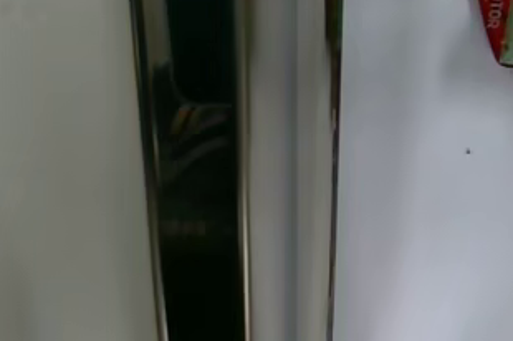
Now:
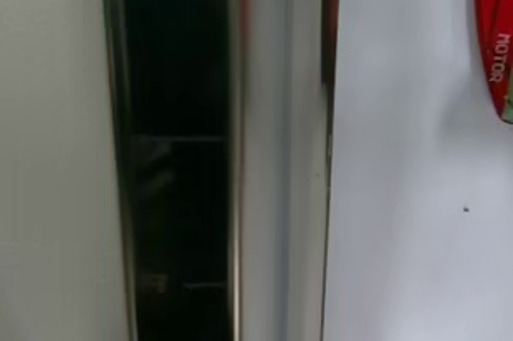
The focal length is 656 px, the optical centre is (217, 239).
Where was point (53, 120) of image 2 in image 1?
[86, 73]
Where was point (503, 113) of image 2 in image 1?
[500, 57]
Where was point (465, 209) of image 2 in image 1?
[468, 151]
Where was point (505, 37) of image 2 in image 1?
out of view
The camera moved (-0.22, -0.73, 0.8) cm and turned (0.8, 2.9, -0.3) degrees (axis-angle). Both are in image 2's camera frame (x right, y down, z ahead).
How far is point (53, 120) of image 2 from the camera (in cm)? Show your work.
Same point in image 1: (86, 73)
Lens distortion: small
Corrected for the turn = (86, 73) rotated by (-0.8, -2.9, 0.3) degrees = (52, 80)
Parallax in y = 80 - 120 = -40 px
Pixels from centre = 80 - 239 = -159 px
Depth = (focal length * move down - pixels from centre * move ahead) / parallax = (656 * (-0.73) - (-159) * 0.8) / (-40) = (-478.88 - (-127.2)) / (-40) = -351.68 / (-40) = 8.8 cm
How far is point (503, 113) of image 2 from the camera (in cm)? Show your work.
Same point in image 1: (500, 57)
Lens distortion: small
Corrected for the turn = (500, 57) rotated by (-0.8, -2.9, 0.3) degrees = (461, 72)
Parallax in x = 461 - 503 = -42 px
Pixels from centre = 461 - 217 = 244 px
Depth = (focal length * move right - pixels from centre * move ahead) / parallax = (656 * (-0.22) - 244 * 0.8) / (-42) = (-144.32 - 195.2) / (-42) = -339.52 / (-42) = 8.1 cm
